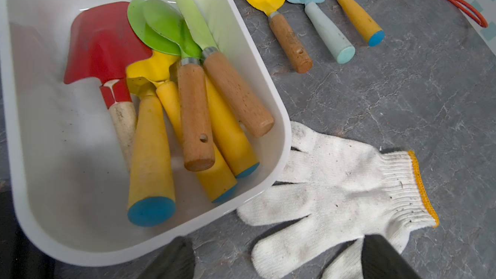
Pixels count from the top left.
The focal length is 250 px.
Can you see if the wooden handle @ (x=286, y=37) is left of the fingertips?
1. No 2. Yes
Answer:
1
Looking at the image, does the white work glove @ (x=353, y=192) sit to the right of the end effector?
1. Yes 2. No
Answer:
1
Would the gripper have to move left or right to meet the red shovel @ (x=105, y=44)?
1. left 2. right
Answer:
1
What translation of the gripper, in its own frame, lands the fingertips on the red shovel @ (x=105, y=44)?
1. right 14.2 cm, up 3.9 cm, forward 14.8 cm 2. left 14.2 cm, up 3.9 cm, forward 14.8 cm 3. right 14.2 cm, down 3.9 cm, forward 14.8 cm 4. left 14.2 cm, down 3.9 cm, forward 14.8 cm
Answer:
2
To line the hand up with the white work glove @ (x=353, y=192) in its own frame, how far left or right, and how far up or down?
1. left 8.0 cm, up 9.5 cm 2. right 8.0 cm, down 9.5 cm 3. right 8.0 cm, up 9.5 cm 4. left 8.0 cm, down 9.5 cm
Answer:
2
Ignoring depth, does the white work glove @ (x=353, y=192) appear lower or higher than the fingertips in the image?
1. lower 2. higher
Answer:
2
